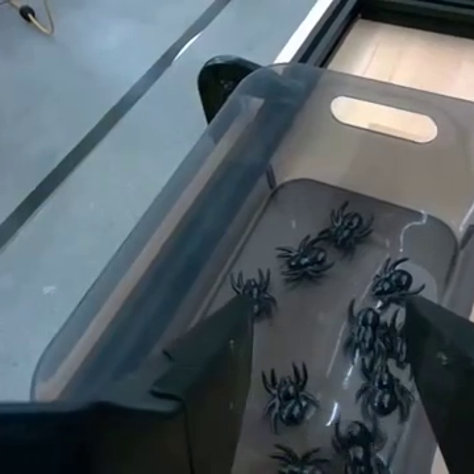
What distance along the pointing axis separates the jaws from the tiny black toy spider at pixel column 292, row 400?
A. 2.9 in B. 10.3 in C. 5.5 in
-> A
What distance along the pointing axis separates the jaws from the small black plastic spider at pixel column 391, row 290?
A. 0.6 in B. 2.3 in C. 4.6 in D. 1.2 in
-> C
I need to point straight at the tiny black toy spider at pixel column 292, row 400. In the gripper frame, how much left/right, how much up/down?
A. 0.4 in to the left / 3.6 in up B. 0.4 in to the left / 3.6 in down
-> B
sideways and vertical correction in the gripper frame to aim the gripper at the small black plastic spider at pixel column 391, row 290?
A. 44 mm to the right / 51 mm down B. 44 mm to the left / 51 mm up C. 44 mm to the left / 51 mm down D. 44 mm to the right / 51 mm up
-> A
